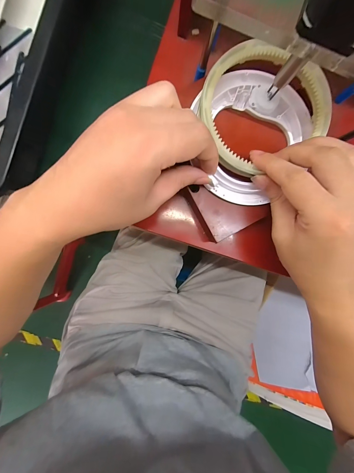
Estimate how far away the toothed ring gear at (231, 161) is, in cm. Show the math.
Edges: (208, 130), (320, 67)
Actual span ≈ 12.2 cm
Span in the image = sqrt((320 - 208)^2 + (130 - 67)^2) = 129 px
Focal length ≈ 220 px
Distance from the camera = focal length * actual span / span in the image = 220 * 12.2 / 129 = 20.8 cm
